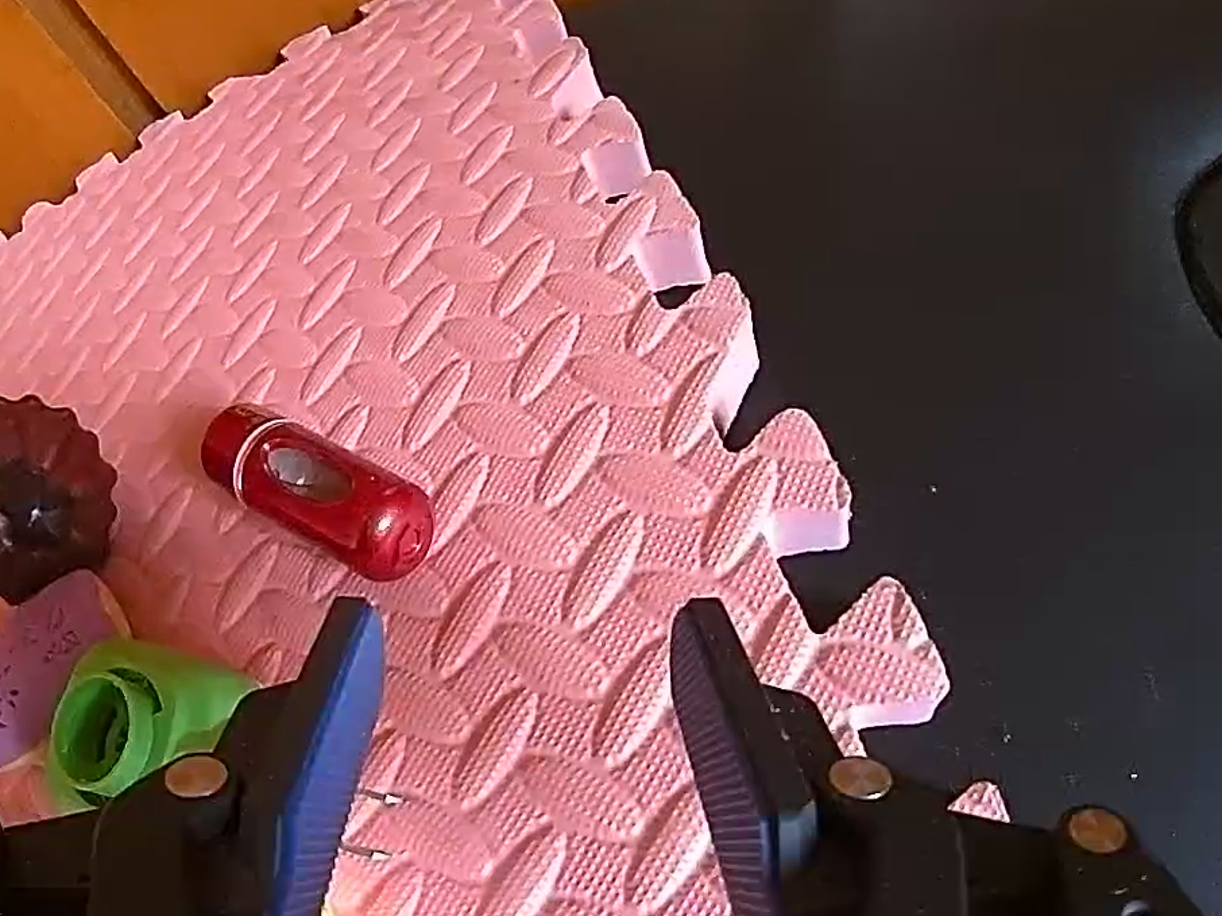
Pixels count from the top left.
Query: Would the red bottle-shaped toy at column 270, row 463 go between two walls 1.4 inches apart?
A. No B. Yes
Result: B. Yes
